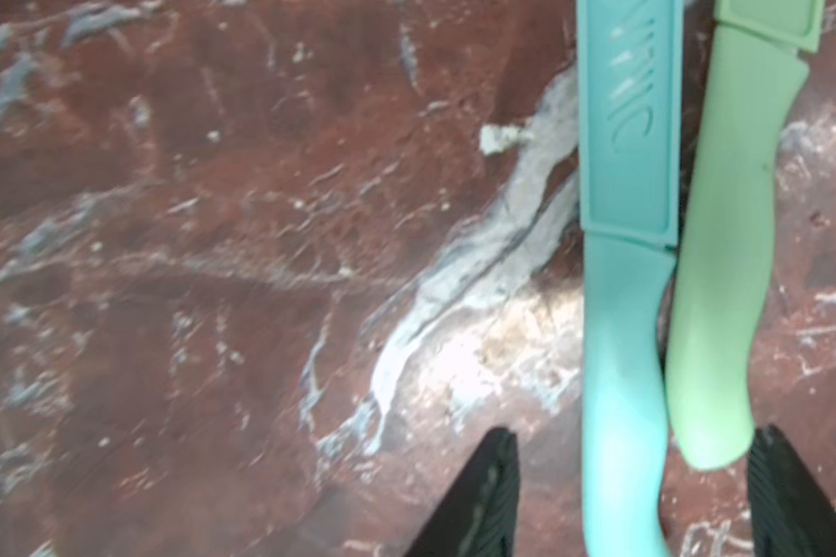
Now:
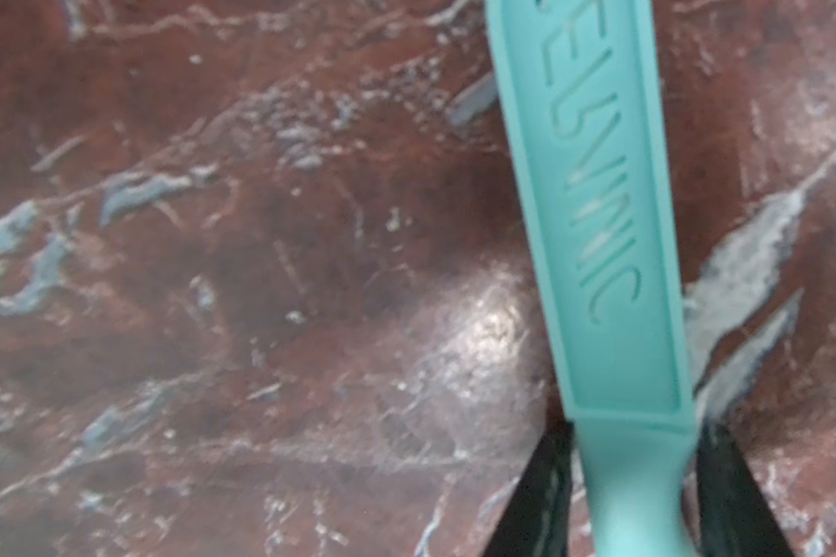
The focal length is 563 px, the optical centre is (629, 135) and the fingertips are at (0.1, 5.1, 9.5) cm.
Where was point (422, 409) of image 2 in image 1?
[314, 227]
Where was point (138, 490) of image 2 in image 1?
[61, 303]
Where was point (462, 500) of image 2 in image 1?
[345, 318]
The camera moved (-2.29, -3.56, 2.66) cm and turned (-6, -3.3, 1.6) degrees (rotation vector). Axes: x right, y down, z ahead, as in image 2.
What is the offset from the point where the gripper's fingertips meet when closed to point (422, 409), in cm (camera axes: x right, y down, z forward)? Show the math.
Match in image 1: (314, 227)
Lens distortion: small
With the camera's turn undone = (314, 227) rotated by (6, 3.3, -1.6) degrees = (360, 173)
Disparity in y = 173 − 409 = -236 px
Pixels from centre = 173 − 135 = 38 px
Depth = (focal length × move down − pixels from centre × move ahead) / disparity = (563 × (-3.56) − 38 × 2.66) / (-236) = (-2004.28 − 101.08) / (-236) = -2105.36 / (-236) = 8.9 cm
Right of the camera ≈ -3.3 cm
Down from the camera ≈ 4.1 cm
From the fingertips = (right, down, depth) − fingertips = (-3.3, 4.1, 8.9) − (0.1, 5.1, 9.5) = (-3.4, -1.0, -0.6) cm
Between the fingers? maybe
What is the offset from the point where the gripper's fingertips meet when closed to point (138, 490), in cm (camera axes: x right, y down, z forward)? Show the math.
Match in image 1: (61, 303)
Lens distortion: small
With the camera's turn undone = (61, 303) rotated by (6, 3.3, -1.6) degrees = (140, 248)
Disparity in y = 248 − 490 = -242 px
Pixels from centre = 248 − 135 = 113 px
Depth = (focal length × move down − pixels from centre × move ahead) / disparity = (563 × (-3.56) − 113 × 2.66) / (-242) = (-2004.28 − 300.58) / (-242) = -2304.86 / (-242) = 9.5 cm
Right of the camera ≈ -8.3 cm
Down from the camera ≈ 5.6 cm
From the fingertips = (right, down, depth) − fingertips = (-8.3, 5.6, 9.5) − (0.1, 5.1, 9.5) = (-8.4, 0.5, 0.0) cm
Between the fingers? no
